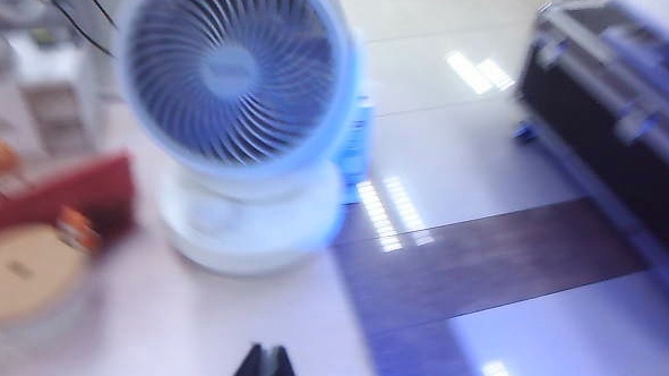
<question>If the camera were rotated 180 degrees about its viewing axis, would the white fan seen at (236, 68) appear to the right of the gripper?</question>
<answer>yes</answer>
<question>A person stands in front of the camera, facing it. Which of their hands, left or right, is nearer to the round tan-lidded container seen at (15, 272)?</question>
<answer>right</answer>
<question>Where would you grab the round tan-lidded container seen at (15, 272), its left or right side, to pull it in toward the middle of the image?</question>
<answer>right</answer>
